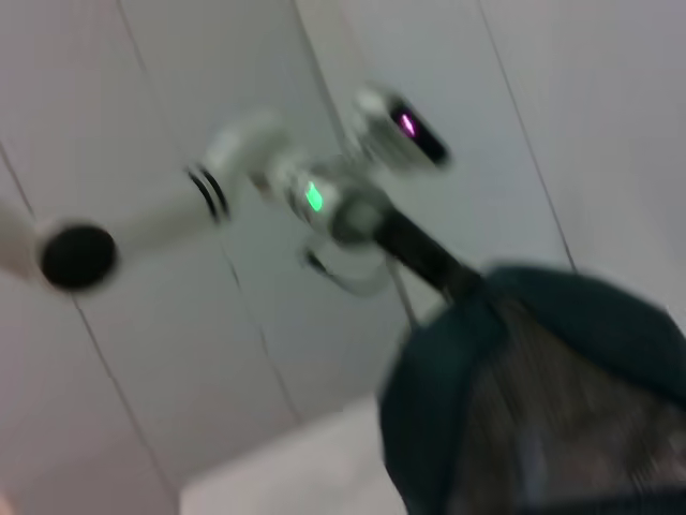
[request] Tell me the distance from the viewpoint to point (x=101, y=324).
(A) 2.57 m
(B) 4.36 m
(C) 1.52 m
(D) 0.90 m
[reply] C
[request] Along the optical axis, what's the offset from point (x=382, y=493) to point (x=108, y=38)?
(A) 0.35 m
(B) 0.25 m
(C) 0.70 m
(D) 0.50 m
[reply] C
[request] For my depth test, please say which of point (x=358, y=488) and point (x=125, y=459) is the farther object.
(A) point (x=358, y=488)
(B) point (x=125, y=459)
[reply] B
